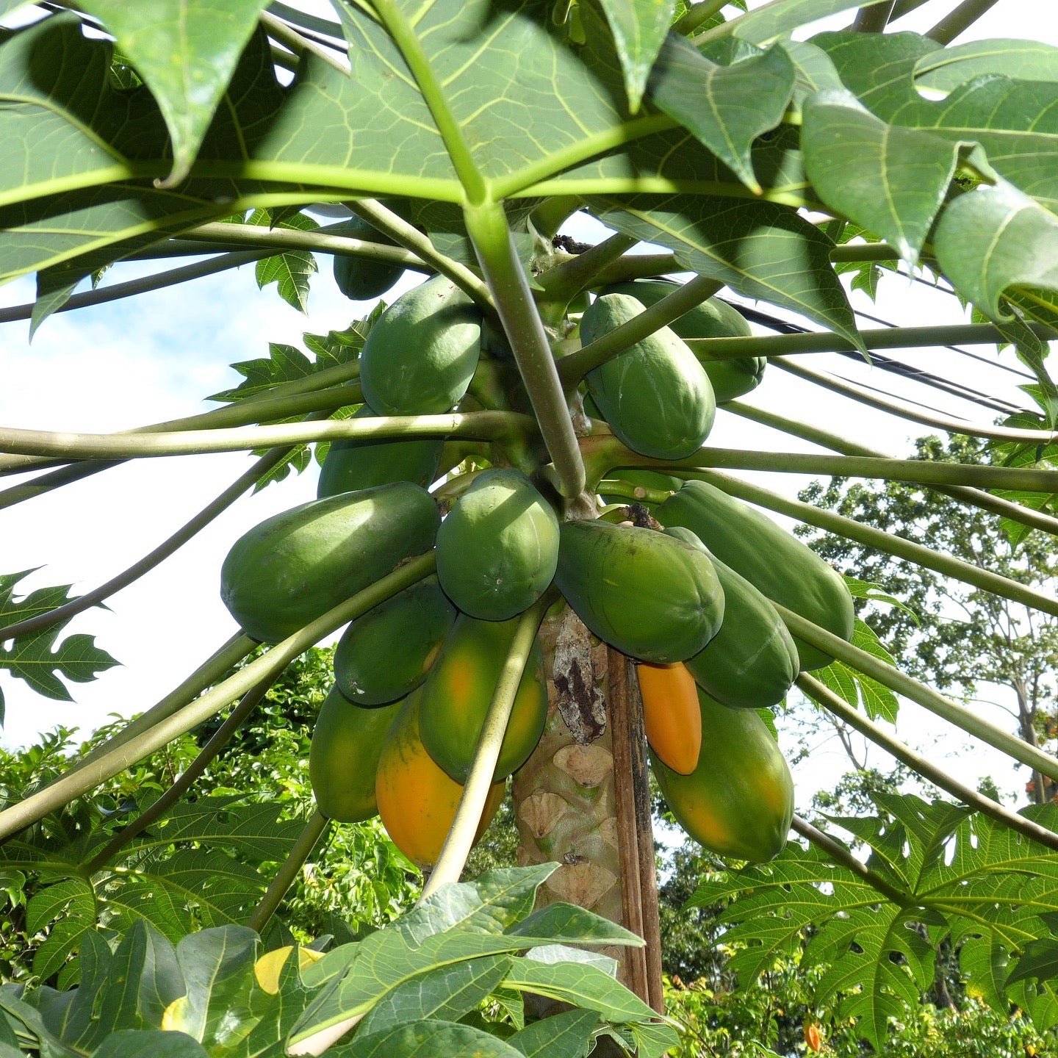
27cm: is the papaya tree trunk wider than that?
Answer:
no
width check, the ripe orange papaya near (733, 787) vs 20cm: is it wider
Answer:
no
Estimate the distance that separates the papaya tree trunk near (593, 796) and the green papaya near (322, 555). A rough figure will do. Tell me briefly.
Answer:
Best guess: 36cm.
